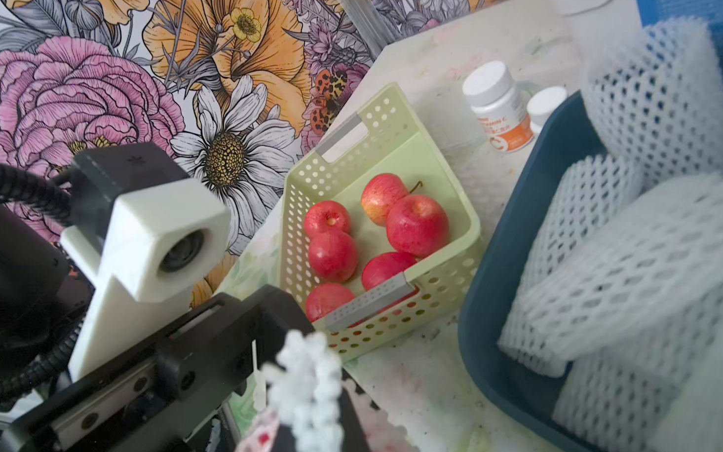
Q: Need to know the nearer one: the spot at pixel (x=544, y=396) or the spot at pixel (x=462, y=376). Reply in plain English.
A: Between the spot at pixel (x=462, y=376) and the spot at pixel (x=544, y=396), the nearer to the camera turns out to be the spot at pixel (x=544, y=396).
Q: which one closer to camera, the spot at pixel (x=709, y=207) or the spot at pixel (x=178, y=95)? Reply in plain English.
A: When the spot at pixel (x=709, y=207) and the spot at pixel (x=178, y=95) are compared by distance to the camera, the closer is the spot at pixel (x=709, y=207).
Q: Estimate the real-world distance between the spot at pixel (x=462, y=376) and the spot at pixel (x=174, y=260). Reply in plain English.
A: The Euclidean distance from the spot at pixel (x=462, y=376) to the spot at pixel (x=174, y=260) measures 9.7 in.
Q: How far away does the spot at pixel (x=303, y=396) sit from the point where this was shot? Reply in plain English.
A: The distance from the camera to the spot at pixel (x=303, y=396) comes out to 3.3 in.
Q: How far would I have to move to get from the spot at pixel (x=521, y=292) to the spot at pixel (x=303, y=396) in a straight line? Reply in plain English.
A: The distance from the spot at pixel (x=521, y=292) to the spot at pixel (x=303, y=396) is 7.8 in.
